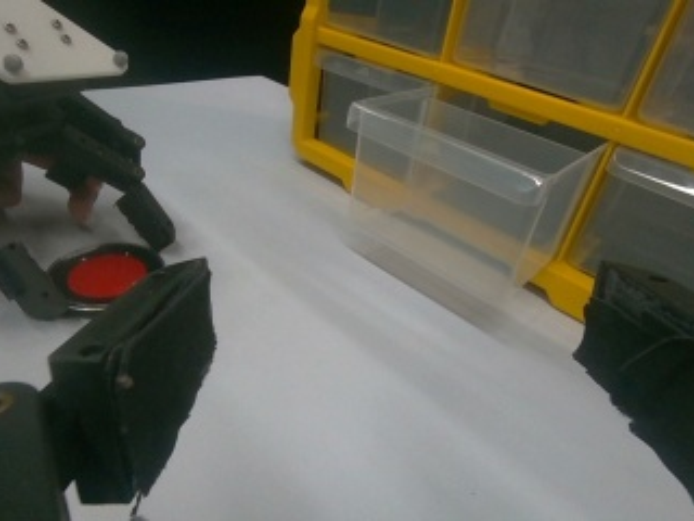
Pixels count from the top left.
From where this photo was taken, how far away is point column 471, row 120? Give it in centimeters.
Around 29.7 cm.
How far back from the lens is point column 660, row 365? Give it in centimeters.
Around 7.4 cm.
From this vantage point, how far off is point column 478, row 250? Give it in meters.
Around 0.253 m.
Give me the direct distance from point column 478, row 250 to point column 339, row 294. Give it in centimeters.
Around 8.7 cm.
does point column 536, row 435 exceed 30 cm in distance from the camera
Nope.
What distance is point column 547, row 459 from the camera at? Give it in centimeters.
Around 20.9 cm.
